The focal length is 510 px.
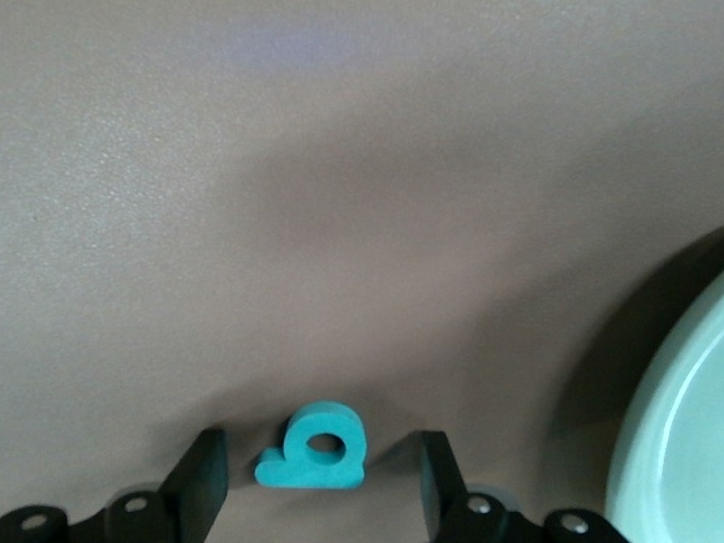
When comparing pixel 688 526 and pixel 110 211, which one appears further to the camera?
pixel 688 526

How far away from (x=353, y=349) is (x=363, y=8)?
0.093m

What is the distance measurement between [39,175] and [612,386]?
176 millimetres

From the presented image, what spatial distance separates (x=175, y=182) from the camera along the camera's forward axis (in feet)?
0.447

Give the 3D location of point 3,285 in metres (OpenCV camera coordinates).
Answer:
(-0.100, 0.004, 0.138)

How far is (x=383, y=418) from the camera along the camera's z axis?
0.153 metres

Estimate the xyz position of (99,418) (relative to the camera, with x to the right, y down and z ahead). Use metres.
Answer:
(-0.077, 0.043, 0.147)

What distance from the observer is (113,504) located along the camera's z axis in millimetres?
114

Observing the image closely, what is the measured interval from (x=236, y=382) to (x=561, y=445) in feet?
0.337

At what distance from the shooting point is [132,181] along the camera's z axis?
0.445 ft

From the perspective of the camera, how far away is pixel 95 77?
13.0cm

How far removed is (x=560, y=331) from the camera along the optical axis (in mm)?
151

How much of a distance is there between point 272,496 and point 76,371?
69mm

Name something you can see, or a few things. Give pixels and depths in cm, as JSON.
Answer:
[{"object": "green plate", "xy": [709, 439], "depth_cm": 15.5}]

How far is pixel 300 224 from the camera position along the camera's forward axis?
0.141 m

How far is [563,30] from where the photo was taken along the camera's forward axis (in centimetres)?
13.5

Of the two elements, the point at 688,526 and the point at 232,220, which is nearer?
the point at 232,220
